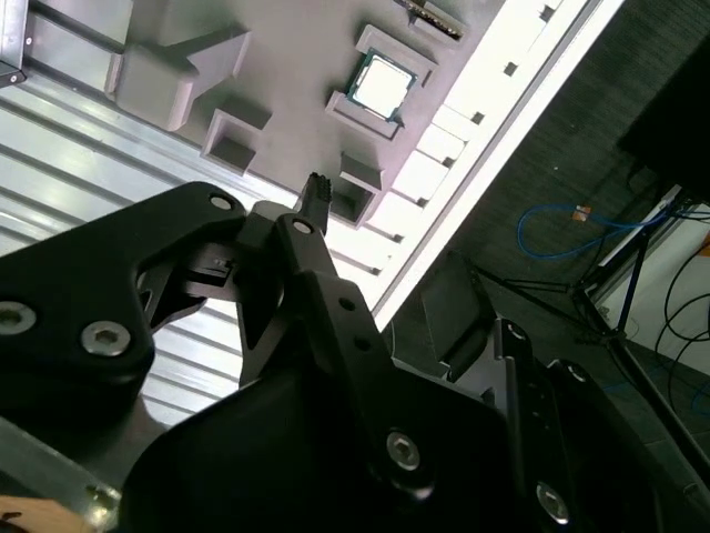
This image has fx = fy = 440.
[request] Does the camera see the spot at pixel (115, 308) at a greater distance than the spot at pixel (432, 366)?
[reply] no
[request] What's the distance from my viewpoint to the spot at pixel (332, 29), in mm?
[reply] 298
[request] In this image, is the spot at pixel (686, 366) over 2000 mm away from the camera?
[reply] no
[request] Less than 2000 mm between the lens and the spot at pixel (636, 108)?
[reply] yes
[request] What depth would a depth sensor at the camera report for the spot at pixel (559, 52), in mm?
[reply] 310
